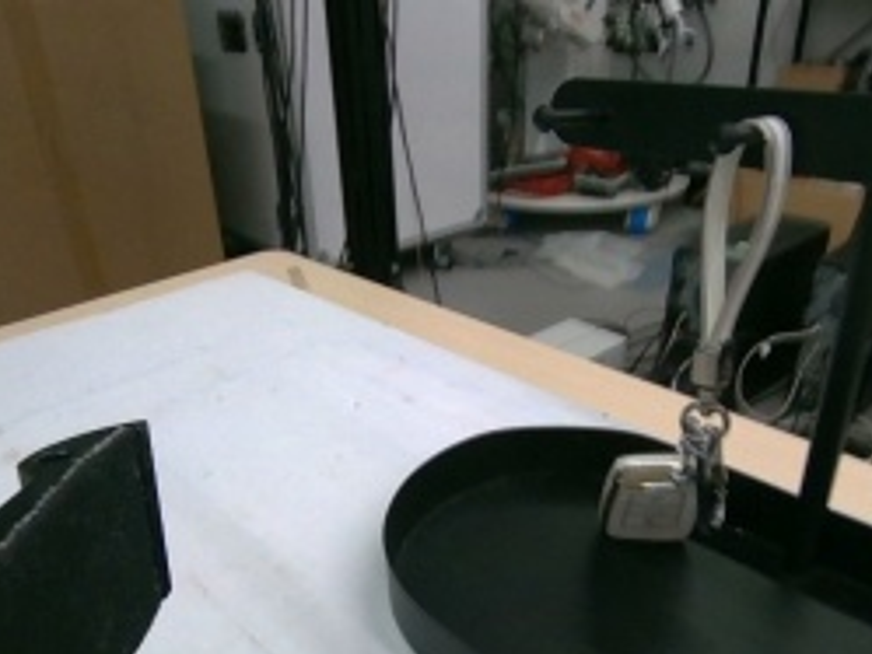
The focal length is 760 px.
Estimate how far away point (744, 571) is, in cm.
32.8
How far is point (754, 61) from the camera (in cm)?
298.1
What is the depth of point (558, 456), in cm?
38.0
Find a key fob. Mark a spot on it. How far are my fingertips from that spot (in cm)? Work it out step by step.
Where the fingertips would meet: pixel (500, 463), depth ≈ 11.2 cm
Key fob: pixel (649, 494), depth ≈ 32.3 cm
Ahead = object depth - fingertip depth = 32.3 - 11.2 = 21.1 cm
Right of the fingertips ≈ 8.0 cm
Down from the fingertips ≈ 2.6 cm
Total distance = √(ahead² + right² + down²) = √(21.1² + 8.0² + 2.6²) = 22.7 cm
